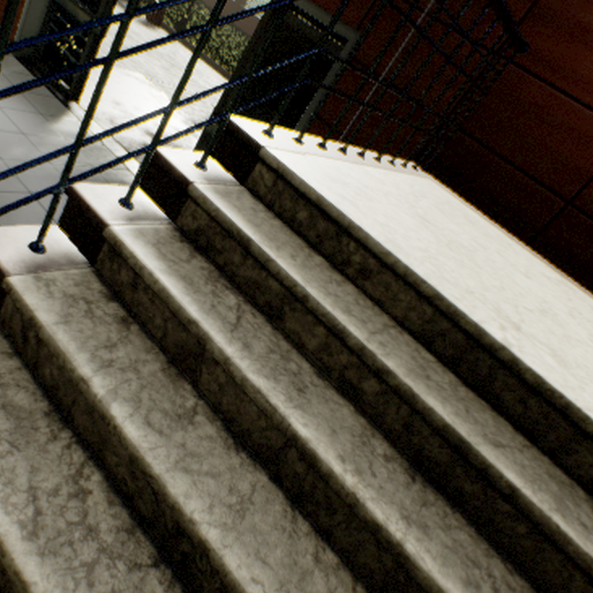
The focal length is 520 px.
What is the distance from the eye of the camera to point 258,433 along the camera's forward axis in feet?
4.64

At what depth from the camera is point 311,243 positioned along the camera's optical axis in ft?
6.28

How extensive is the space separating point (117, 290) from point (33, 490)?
668 mm

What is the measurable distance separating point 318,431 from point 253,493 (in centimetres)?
23

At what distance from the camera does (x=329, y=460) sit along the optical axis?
1.31m

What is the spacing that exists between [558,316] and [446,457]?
4.12ft

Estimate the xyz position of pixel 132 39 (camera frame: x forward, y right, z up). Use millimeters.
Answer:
(13585, -4482, 6908)

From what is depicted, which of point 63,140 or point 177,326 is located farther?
point 63,140

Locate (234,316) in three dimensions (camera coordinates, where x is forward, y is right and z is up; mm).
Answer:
(1579, -200, -64)

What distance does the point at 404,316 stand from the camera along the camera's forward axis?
1.79 metres

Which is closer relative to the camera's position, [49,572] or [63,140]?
[49,572]

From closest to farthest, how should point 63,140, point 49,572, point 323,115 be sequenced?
point 49,572
point 323,115
point 63,140

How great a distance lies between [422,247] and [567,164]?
2136 millimetres

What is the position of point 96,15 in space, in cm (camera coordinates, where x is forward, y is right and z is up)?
(578, -233, 325)

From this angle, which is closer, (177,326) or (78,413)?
(78,413)

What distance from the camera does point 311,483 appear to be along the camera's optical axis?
1353mm

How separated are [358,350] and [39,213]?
132 inches

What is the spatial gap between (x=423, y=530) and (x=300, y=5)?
423cm

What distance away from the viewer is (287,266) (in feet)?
5.41

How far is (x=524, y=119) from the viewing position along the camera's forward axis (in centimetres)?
373

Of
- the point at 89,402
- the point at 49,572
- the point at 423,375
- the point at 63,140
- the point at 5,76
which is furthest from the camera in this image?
the point at 5,76

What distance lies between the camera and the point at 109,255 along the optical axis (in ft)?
5.27

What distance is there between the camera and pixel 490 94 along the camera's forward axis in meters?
3.81
